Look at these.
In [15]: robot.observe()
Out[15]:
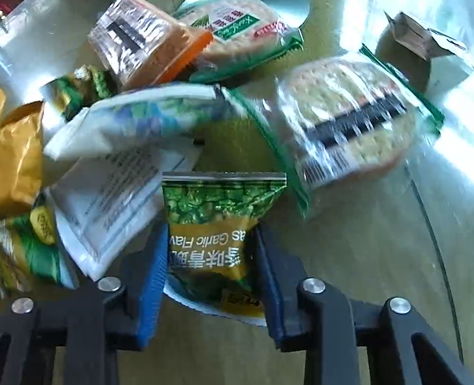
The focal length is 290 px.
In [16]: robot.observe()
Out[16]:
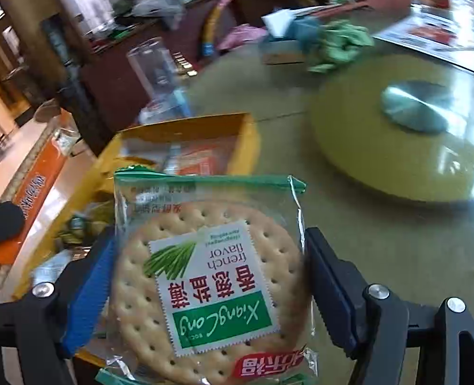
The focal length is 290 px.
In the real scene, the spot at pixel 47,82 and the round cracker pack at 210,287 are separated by 146.8 cm, point to point.
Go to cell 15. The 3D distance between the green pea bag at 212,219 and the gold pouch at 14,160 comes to 12.4 cm.
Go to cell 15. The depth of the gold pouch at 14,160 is 13.4 cm.
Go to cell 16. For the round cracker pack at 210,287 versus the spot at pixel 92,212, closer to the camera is the round cracker pack at 210,287.
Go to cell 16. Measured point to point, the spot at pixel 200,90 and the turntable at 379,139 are 37.7 cm apart.
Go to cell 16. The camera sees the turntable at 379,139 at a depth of 32.5 cm.
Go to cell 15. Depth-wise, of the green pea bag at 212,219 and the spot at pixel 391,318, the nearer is the spot at pixel 391,318.
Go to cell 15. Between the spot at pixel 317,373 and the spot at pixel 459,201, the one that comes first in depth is the spot at pixel 317,373.
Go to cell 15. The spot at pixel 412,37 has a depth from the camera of 15.8 cm.
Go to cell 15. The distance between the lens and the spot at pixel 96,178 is 13.5 cm.
